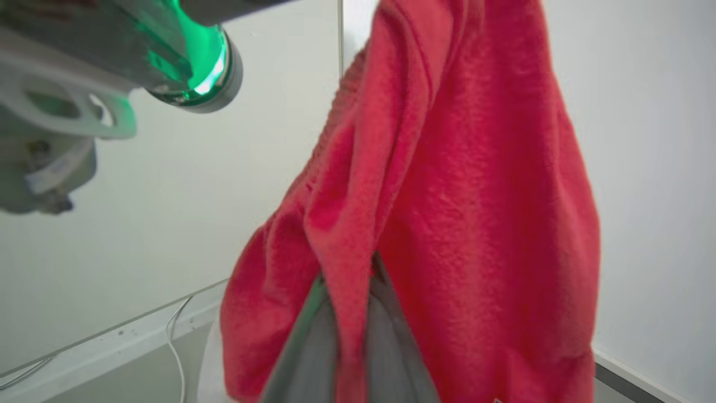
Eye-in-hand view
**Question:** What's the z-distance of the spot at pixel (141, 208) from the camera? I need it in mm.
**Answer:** 511 mm.

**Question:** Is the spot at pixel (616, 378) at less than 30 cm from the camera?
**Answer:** No.

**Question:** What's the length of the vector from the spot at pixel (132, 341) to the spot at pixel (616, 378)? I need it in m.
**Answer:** 1.033 m.

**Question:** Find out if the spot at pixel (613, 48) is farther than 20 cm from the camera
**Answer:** Yes.

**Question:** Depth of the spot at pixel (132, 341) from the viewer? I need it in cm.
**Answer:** 55.0 cm.

